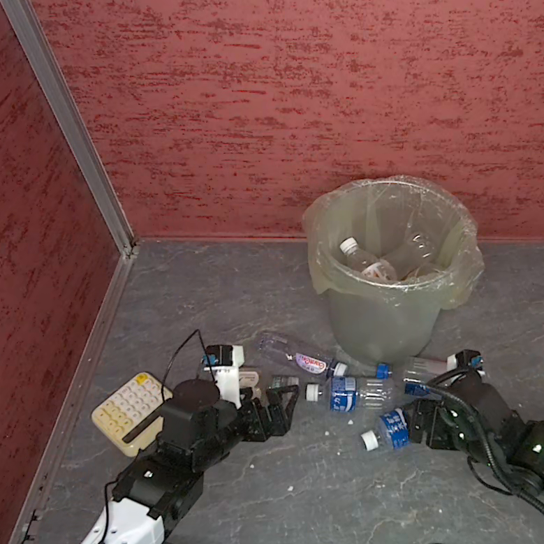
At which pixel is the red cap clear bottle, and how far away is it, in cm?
(416, 254), 96.5 cm
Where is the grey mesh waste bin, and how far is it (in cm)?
(389, 256), 103.0 cm
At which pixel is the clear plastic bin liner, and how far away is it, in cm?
(390, 230), 101.4 cm
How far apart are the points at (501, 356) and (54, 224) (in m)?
0.928
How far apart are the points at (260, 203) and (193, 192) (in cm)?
15.2
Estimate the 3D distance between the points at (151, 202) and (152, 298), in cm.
23.4
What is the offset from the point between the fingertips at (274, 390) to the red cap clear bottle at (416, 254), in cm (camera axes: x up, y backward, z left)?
23.0, -14.6, -25.1
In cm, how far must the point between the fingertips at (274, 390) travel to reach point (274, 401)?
9.6
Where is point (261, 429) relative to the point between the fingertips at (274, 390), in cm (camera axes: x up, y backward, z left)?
-3.5, 10.4, 0.3
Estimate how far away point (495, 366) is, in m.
1.020
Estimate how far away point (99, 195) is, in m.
1.145
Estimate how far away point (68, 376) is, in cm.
105.1
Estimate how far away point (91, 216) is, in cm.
112.9
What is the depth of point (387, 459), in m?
0.901
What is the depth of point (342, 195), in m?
0.924
